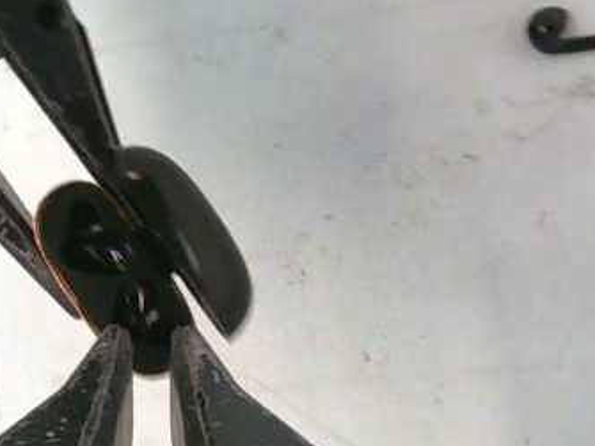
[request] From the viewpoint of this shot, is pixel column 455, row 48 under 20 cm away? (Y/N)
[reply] N
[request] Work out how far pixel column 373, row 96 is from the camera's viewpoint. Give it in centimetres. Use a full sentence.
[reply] Pixel column 373, row 96 is at a depth of 34 cm.
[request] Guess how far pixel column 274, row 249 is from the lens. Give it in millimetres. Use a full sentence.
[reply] The depth of pixel column 274, row 249 is 333 mm.
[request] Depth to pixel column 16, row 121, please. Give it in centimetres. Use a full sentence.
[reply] The distance between the lens and pixel column 16, row 121 is 34 cm.
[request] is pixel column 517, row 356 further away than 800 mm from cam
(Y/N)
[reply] N
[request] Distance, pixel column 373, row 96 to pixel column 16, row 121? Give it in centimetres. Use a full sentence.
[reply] The estimated distance from pixel column 16, row 121 to pixel column 373, row 96 is 16 cm.
